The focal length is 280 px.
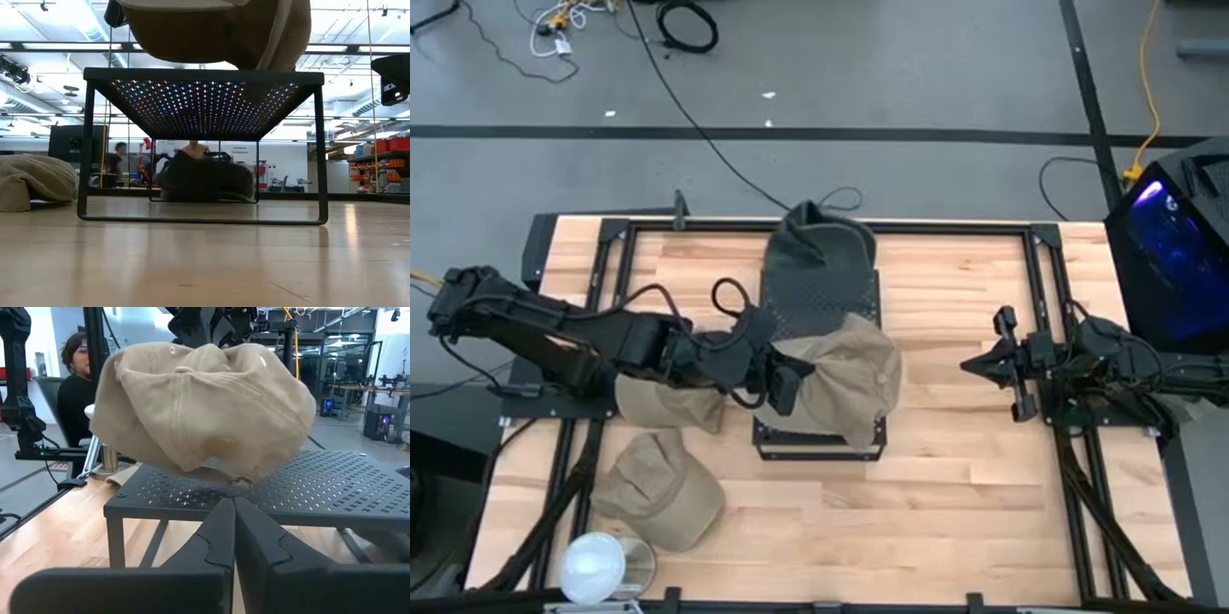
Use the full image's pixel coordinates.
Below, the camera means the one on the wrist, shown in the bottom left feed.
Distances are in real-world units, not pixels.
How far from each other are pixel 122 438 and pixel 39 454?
2.287 ft

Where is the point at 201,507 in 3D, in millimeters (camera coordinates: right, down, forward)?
(-3, 42, 246)

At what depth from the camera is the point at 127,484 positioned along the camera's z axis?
29.2cm

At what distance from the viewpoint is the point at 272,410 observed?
201 millimetres

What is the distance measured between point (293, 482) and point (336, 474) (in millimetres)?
64

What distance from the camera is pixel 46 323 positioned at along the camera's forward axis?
4.07 meters

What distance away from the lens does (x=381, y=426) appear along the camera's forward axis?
436.9 centimetres

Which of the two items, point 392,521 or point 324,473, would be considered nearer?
point 392,521

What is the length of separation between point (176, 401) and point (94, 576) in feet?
0.57

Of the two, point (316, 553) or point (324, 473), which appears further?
point (324, 473)

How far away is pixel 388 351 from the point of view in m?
4.64

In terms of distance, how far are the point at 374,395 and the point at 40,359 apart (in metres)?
5.48

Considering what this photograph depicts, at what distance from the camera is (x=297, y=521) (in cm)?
23.6

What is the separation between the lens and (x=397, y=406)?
4351 mm

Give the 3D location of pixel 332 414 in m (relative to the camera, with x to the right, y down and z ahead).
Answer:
(2.647, -0.971, 5.732)

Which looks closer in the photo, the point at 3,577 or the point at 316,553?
the point at 316,553

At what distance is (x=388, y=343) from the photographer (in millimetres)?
4630
